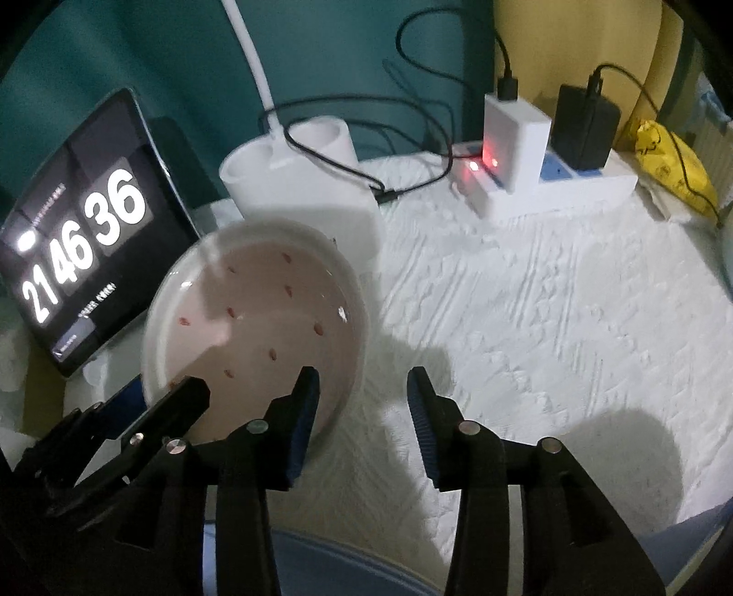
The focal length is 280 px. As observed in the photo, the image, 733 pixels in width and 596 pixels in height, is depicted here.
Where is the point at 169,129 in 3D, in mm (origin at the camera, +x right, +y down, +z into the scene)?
(-174, -153, 175)

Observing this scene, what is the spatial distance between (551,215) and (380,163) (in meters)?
0.149

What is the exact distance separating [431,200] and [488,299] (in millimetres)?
91

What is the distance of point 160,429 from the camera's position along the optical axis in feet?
0.278

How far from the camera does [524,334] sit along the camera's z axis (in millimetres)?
143

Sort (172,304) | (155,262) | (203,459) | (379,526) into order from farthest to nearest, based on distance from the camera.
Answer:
(155,262)
(172,304)
(379,526)
(203,459)

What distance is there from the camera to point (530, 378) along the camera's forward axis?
13.0 cm

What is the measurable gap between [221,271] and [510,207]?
0.191 metres

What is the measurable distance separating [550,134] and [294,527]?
0.339 metres

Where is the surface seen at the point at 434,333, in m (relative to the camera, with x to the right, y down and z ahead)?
(0.040, 0.019, 0.155)

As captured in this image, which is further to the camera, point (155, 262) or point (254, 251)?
point (155, 262)

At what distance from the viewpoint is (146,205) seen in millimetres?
155

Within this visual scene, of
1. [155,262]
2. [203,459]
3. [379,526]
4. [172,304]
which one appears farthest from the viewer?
[155,262]

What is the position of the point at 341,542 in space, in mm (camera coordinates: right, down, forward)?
(-11, 126, 106)

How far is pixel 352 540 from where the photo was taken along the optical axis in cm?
10.7

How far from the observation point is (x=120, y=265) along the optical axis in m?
0.163

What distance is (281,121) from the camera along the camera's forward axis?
16.9cm

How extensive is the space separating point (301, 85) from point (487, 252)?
0.171 metres

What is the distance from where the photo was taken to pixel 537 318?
14.5 centimetres

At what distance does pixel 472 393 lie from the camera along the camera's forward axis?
135 mm

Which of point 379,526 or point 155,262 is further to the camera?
point 155,262

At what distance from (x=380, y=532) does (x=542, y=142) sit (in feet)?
0.775

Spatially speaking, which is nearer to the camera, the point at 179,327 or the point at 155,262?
the point at 179,327
